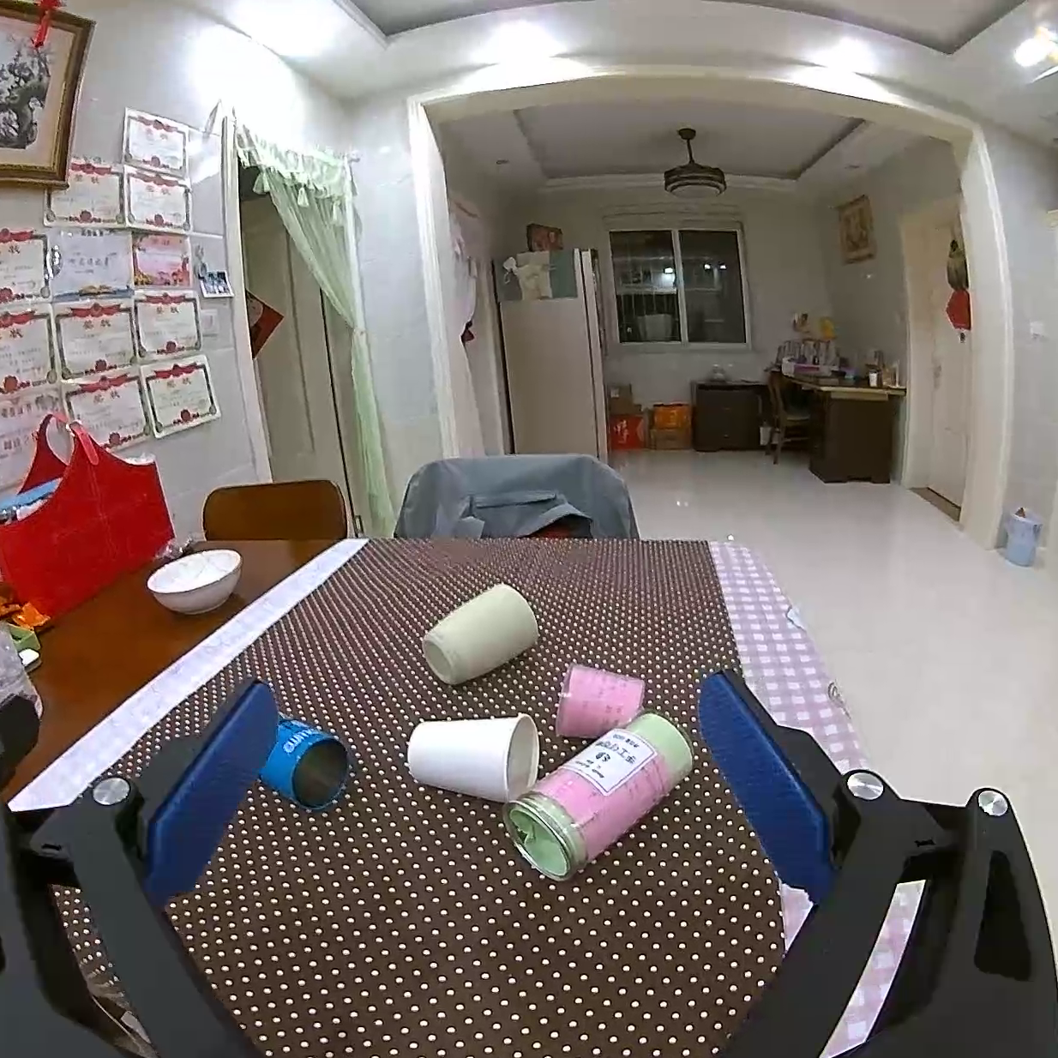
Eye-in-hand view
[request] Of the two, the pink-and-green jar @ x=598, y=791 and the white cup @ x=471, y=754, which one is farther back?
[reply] The white cup
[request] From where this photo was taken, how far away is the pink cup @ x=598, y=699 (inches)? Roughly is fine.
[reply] 16 in
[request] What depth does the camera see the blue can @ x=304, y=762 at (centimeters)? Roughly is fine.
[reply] 36 cm
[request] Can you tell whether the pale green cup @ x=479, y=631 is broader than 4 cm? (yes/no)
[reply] Yes
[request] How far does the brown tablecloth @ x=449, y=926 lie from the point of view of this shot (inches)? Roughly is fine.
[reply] 11 in
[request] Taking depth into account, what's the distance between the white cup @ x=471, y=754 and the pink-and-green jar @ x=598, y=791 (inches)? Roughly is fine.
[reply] 4 in
